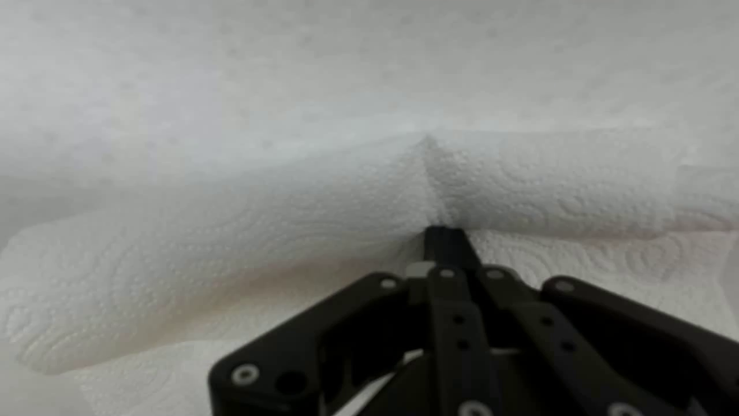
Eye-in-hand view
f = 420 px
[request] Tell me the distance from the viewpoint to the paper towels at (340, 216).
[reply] About 15.3 cm.
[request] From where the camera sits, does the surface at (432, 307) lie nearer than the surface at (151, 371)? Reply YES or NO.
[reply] YES.
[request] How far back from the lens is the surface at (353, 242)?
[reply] About 15.7 cm.
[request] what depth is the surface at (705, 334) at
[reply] About 10.1 cm.
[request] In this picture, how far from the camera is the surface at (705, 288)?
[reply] About 17.2 cm.
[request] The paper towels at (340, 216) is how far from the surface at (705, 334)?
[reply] About 10.8 cm.
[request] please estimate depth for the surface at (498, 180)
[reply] About 14.9 cm.
